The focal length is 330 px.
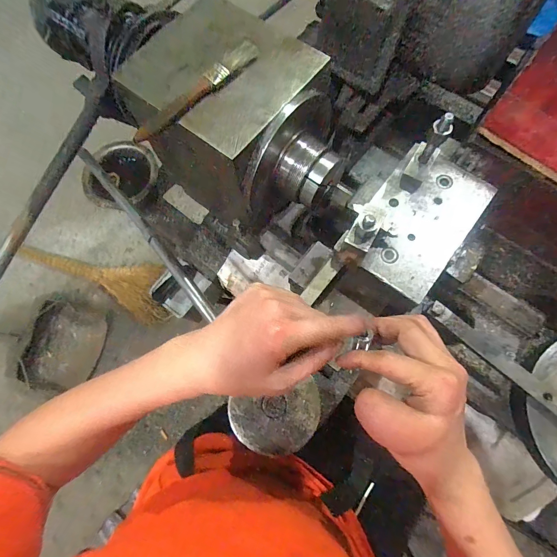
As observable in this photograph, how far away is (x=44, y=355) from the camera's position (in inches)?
50.97

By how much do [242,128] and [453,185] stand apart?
259mm

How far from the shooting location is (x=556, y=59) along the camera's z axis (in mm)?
342

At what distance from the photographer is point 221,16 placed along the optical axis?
1.222ft

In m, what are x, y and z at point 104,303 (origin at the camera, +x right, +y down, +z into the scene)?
(-0.696, 0.100, 1.336)

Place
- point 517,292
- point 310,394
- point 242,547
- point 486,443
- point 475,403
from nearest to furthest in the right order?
point 242,547, point 310,394, point 475,403, point 486,443, point 517,292

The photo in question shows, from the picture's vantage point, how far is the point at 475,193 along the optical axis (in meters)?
0.397

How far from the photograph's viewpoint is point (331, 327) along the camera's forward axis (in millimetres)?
233

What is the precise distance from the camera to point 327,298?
0.408m

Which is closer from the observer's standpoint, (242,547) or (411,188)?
(242,547)

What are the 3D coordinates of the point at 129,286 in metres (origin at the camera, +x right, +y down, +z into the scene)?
(-0.604, 0.032, 1.360)

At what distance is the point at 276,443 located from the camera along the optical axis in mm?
350

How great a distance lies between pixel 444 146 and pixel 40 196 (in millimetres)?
514

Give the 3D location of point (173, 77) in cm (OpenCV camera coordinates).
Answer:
(-11.0, -21.1, 35.2)

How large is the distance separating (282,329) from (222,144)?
0.657 ft

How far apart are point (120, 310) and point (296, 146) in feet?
3.898

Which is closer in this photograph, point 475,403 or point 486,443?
point 475,403

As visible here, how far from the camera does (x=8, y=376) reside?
1313 millimetres

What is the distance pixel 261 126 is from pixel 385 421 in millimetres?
278

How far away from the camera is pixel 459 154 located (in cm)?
43.5

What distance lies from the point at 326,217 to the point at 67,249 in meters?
1.451

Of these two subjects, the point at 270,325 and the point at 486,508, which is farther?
the point at 486,508

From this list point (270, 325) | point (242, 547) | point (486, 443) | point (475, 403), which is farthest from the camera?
point (486, 443)
